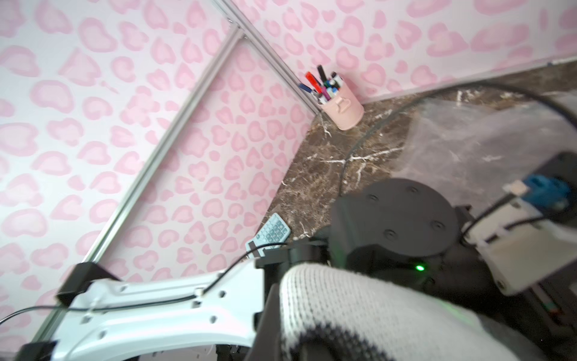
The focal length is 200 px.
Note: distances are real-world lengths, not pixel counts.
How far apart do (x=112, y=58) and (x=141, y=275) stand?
1.890 feet

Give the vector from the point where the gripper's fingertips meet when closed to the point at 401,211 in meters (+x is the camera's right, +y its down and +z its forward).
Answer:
(0.074, -0.033, 0.034)

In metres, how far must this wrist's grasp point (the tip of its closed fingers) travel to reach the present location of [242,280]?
0.10

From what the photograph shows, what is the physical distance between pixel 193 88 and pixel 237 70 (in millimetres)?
161

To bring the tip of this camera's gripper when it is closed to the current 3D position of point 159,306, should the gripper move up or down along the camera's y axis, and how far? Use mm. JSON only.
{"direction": "down", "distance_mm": 51}

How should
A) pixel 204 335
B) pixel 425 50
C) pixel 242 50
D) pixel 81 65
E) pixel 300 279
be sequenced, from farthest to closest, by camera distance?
pixel 242 50 > pixel 81 65 > pixel 425 50 > pixel 204 335 > pixel 300 279

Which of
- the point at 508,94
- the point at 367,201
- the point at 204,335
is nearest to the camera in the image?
the point at 367,201

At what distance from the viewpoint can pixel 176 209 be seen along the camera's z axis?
650mm

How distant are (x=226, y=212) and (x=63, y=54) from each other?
556 millimetres

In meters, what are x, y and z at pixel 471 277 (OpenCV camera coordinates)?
(0.145, 0.071, 0.158)

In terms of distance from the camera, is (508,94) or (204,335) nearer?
(204,335)

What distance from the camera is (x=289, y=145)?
83.3cm

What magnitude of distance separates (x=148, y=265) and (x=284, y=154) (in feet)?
1.91

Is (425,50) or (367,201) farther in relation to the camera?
(425,50)

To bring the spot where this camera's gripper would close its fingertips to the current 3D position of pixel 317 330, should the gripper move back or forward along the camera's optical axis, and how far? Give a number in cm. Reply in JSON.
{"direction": "back", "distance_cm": 3.2}

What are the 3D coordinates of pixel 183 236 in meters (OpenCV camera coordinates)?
(-0.341, 0.170, 0.672)

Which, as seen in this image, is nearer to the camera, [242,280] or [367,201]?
[367,201]

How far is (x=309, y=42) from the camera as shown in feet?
1.97

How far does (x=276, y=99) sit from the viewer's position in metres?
0.77

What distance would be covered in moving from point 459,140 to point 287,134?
1.817 feet

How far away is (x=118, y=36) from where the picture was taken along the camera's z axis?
51.7 centimetres

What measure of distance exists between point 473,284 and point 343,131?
1.794 ft

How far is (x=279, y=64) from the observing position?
2.375 feet

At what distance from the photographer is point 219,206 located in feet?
2.36

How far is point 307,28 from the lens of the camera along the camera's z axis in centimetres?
56.2

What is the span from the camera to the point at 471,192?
332 mm

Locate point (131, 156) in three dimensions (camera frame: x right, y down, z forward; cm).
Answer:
(-43.5, -6.5, 56.6)
